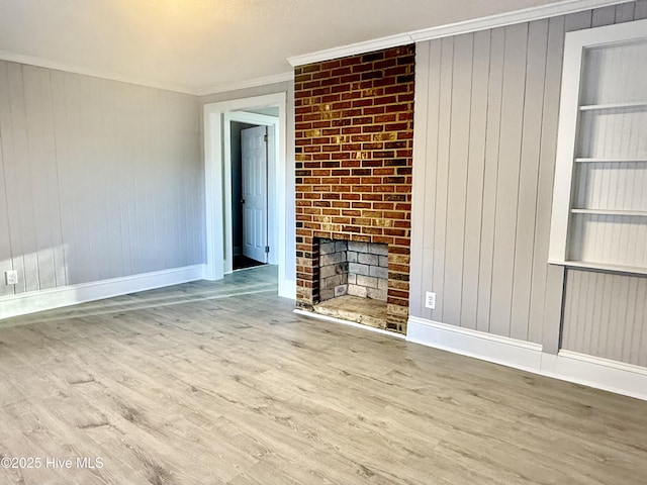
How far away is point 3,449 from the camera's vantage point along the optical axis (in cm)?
197

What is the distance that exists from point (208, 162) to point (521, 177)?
3.71 m

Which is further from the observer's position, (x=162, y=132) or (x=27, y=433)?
(x=162, y=132)

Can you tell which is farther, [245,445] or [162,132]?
[162,132]

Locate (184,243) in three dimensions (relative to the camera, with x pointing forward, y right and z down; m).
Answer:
(5.28, -1.70, 0.01)

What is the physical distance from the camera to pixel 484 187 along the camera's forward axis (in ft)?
9.79

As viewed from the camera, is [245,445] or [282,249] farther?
[282,249]

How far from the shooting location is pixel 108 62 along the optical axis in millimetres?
3943

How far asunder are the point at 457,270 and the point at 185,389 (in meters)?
2.01

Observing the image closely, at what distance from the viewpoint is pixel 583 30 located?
99.5 inches

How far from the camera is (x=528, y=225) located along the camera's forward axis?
9.29 ft

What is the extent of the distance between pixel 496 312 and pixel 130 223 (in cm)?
380

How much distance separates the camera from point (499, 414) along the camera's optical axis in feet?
7.62

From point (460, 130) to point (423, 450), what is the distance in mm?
2104

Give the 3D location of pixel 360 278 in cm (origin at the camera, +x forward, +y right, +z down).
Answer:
(436, 37, 36)

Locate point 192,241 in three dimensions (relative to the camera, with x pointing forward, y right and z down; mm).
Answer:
(5371, -1625, -6)

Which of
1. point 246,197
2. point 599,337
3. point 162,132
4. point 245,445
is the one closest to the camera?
point 245,445

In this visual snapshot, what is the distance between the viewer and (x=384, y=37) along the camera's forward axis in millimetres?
3238

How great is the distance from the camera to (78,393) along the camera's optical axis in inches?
98.4

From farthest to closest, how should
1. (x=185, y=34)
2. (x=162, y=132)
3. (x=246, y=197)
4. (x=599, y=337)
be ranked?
(x=246, y=197) → (x=162, y=132) → (x=185, y=34) → (x=599, y=337)

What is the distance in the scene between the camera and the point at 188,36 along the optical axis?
323cm

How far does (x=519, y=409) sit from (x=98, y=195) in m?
4.20

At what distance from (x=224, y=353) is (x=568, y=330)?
232 cm
